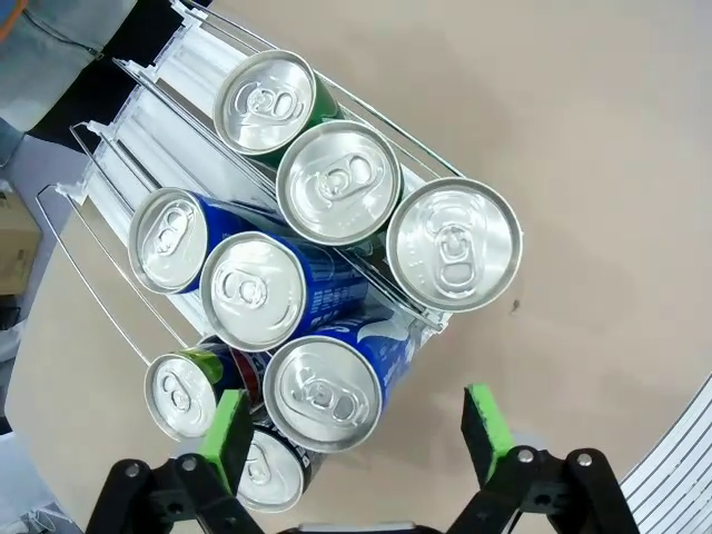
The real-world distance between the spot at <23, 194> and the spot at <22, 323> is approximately 697 millimetres.
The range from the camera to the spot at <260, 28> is 319 millimetres.
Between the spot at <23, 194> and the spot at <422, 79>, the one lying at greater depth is the spot at <23, 194>.
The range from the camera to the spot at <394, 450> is 299 millimetres.
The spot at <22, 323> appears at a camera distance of 1479 millimetres.
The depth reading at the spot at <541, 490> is 84 millimetres.
